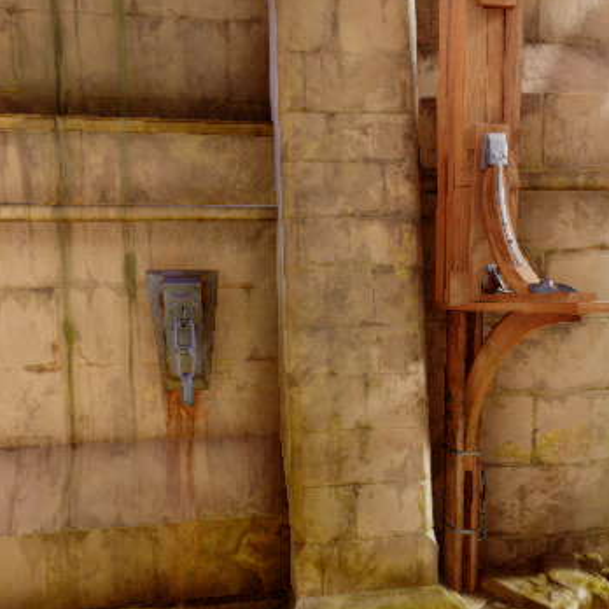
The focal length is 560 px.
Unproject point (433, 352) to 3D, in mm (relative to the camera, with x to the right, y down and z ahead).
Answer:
(1072, 426, 4733)

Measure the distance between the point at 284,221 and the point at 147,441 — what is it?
2.06 m

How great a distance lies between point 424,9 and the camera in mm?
5129

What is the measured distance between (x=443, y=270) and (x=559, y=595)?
103 inches

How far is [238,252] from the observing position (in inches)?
179

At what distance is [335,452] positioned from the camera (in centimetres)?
412

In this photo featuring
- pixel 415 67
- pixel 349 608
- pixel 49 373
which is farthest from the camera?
pixel 415 67

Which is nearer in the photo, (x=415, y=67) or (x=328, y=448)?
(x=328, y=448)

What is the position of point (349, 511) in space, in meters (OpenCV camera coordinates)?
(0.33, 1.57, 4.09)

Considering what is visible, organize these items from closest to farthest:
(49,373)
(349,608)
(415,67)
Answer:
(349,608), (49,373), (415,67)

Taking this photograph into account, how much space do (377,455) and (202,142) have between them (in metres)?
2.77

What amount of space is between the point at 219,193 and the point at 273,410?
1812mm

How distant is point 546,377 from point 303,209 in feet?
8.06

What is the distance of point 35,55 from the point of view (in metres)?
4.43

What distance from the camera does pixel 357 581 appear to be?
13.3 ft

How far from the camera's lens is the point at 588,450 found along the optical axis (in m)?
4.80

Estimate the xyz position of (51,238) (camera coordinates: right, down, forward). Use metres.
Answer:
(-1.94, -0.48, 4.26)

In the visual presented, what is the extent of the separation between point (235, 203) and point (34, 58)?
1886 millimetres

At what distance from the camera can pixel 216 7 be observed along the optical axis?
4.71 metres

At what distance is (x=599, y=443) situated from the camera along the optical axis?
190 inches

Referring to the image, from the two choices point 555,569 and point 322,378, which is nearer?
point 322,378

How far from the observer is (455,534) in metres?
4.42

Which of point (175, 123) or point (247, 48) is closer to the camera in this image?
point (175, 123)
